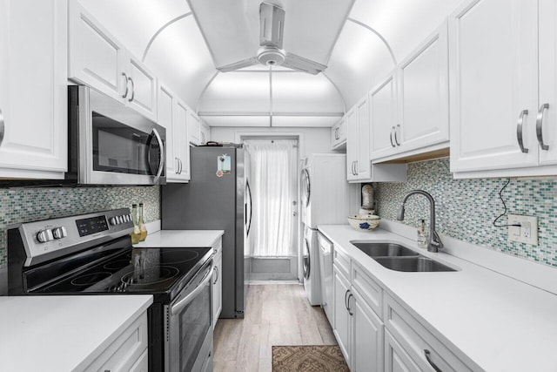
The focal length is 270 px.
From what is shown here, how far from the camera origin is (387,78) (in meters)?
1.92

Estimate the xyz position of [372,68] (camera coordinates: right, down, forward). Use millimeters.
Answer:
(895, -1123, 2625)

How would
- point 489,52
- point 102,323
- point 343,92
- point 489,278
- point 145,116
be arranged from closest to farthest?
point 102,323 < point 489,52 < point 489,278 < point 145,116 < point 343,92

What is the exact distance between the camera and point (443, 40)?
4.32 ft

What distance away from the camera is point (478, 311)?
0.94 meters

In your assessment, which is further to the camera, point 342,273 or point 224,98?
point 224,98

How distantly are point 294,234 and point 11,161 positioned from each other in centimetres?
336

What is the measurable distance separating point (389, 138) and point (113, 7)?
80.2 inches

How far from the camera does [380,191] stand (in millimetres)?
2980

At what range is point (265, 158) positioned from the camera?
12.8ft

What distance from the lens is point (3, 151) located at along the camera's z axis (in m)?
0.82

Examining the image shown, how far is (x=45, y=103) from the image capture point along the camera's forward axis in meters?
0.98

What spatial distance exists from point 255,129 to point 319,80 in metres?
1.09

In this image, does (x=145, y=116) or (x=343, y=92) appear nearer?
(x=145, y=116)

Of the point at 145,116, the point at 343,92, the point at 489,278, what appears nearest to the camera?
the point at 489,278

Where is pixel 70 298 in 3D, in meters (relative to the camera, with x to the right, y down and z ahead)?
(-0.81, 0.44, 1.07)

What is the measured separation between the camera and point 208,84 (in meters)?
3.29

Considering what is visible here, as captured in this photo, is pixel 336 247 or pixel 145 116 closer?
pixel 145 116

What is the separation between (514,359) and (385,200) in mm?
2247

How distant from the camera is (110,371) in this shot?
84 cm

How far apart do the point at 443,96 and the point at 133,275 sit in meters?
1.74

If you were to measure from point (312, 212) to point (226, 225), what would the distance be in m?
0.93

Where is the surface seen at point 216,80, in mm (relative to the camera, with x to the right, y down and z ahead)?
(-753, -1274, 3322)
